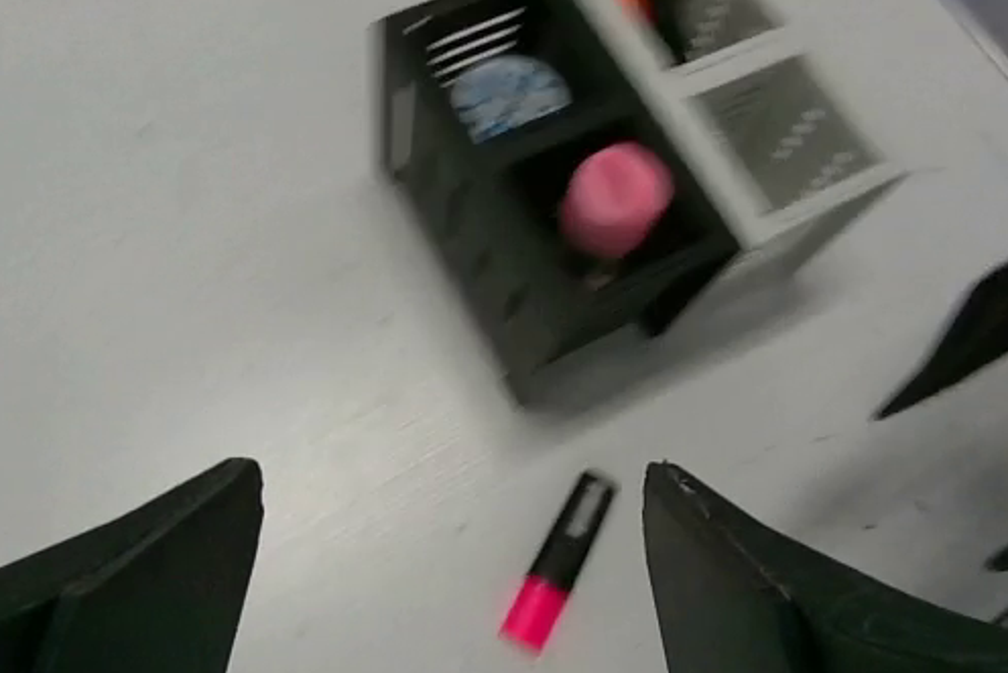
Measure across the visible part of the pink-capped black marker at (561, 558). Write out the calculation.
Real size ≈ 10.5 cm
Edge pixels: (519, 644), (602, 477)
Apparent size = √((602 − 519)² + (644 − 477)²) = 186 px
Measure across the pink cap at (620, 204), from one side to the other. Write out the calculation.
Real size ≈ 4.4 cm
Edge pixels: (575, 171), (652, 227)
Apparent size = √((652 − 575)² + (227 − 171)²) = 95 px
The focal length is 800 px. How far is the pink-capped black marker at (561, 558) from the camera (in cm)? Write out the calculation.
Distance = focal length × real size / apparent size = 800 × 10.5 / 186 = 45.2 cm
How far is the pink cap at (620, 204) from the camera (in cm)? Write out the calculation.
Distance = focal length × real size / apparent size = 800 × 4.4 / 95 = 37.1 cm
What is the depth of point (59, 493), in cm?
43.8
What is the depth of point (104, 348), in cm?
46.4
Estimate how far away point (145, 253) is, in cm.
48.3
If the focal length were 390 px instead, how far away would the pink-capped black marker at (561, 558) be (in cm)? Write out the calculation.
Distance = focal length × real size / apparent size = 390 × 10.5 / 186 = 22.0 cm
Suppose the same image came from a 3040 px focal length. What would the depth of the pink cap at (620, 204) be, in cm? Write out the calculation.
Distance = focal length × real size / apparent size = 3040 × 4.4 / 95 = 140.8 cm
